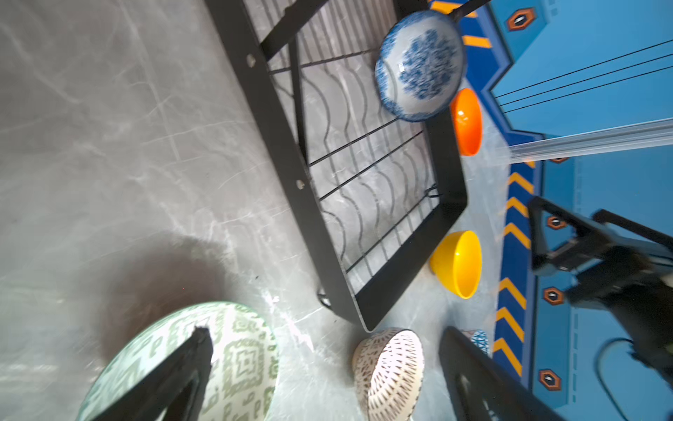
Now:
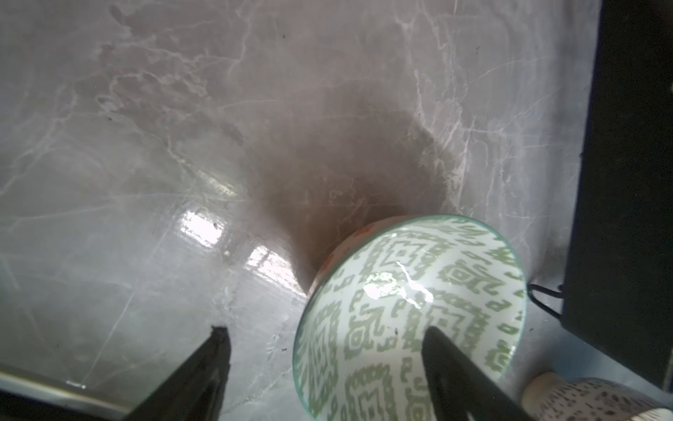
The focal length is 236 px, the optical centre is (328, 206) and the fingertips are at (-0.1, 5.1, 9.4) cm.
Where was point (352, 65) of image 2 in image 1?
[99, 218]
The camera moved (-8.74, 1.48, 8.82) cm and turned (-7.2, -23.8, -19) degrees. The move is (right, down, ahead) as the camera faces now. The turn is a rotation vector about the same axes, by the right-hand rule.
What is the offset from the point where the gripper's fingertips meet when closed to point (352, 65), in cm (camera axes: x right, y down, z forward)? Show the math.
In image 1: (99, 218)
Lens distortion: small
Without the rotation = (99, 218) rotated by (7.2, 23.8, 19) degrees = (248, 144)
Disparity in x = 248 - 352 = -104 px
Pixels from centre = 248 - 328 = -80 px
Depth = (focal length * move right - pixels from centre * move ahead) / disparity = (236 * (-8.74) - (-80) * 8.82) / (-104) = (-2062.64 - (-705.6)) / (-104) = -1357.04 / (-104) = 13.0 cm
Right of the camera ~ 1.3 cm
Down from the camera ~ -7.3 cm
Offset = (right, down, depth) - fingertips = (1.3, -7.3, 13.0) - (-0.1, 5.1, 9.4) = (1.4, -12.4, 3.6) cm
Between the fingers? no
